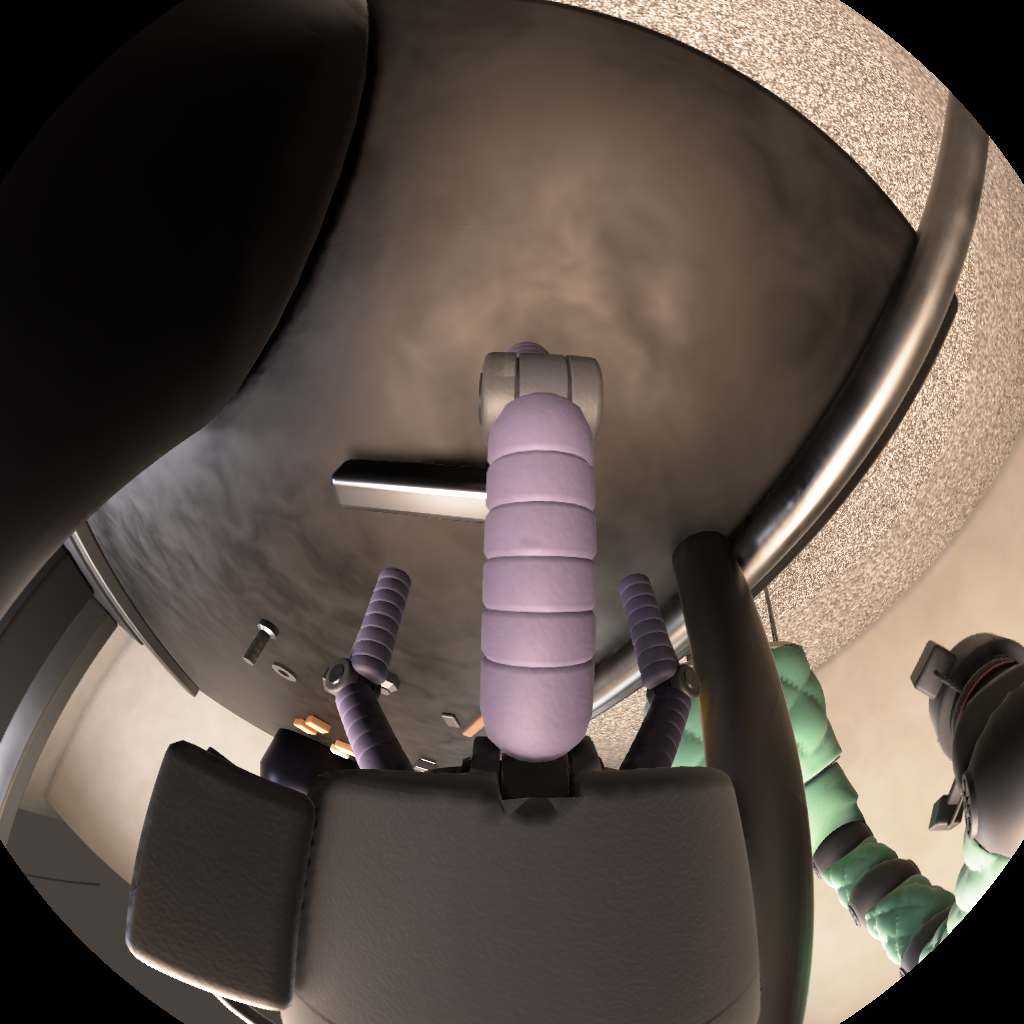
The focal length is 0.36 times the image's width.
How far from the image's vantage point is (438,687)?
1.175ft

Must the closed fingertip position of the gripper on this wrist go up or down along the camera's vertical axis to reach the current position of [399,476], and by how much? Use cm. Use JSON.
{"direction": "up", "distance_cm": 2.3}

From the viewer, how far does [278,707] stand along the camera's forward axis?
0.63 metres

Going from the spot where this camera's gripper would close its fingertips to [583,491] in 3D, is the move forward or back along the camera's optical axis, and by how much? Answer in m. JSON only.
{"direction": "back", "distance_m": 0.089}

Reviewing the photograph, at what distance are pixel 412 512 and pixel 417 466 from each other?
2.4cm

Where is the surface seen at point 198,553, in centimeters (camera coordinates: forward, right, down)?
(30.7, -35.5, 4.7)

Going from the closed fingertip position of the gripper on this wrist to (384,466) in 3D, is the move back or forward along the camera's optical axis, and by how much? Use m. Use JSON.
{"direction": "forward", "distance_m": 0.056}

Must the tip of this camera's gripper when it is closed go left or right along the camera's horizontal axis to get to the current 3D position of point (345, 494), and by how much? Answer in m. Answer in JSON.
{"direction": "left", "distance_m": 0.093}

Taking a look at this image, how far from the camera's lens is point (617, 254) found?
12.0 cm

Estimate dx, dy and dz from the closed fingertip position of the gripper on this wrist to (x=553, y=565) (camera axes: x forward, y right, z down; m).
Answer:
(-0.093, 0.002, 0.000)

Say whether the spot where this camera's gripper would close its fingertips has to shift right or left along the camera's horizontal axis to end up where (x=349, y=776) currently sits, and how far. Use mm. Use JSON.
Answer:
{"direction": "left", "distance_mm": 24}

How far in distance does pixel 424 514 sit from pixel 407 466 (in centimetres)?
2.7

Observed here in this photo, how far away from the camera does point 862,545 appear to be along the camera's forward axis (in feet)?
3.32

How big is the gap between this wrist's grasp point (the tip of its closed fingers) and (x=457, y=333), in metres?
0.09

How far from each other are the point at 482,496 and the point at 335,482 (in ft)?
0.27

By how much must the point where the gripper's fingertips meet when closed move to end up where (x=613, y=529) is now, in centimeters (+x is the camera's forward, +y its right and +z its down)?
(7.1, 5.5, 0.5)

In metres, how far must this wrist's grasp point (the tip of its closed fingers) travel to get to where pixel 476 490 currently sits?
0.05

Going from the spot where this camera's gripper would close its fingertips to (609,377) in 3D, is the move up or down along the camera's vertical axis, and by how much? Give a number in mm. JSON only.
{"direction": "up", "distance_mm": 66}

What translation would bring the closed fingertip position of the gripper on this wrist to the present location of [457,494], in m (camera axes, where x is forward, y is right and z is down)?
(0.043, -0.029, -0.014)

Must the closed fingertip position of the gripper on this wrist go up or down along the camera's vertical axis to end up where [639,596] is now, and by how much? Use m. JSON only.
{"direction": "down", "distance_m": 0.028}
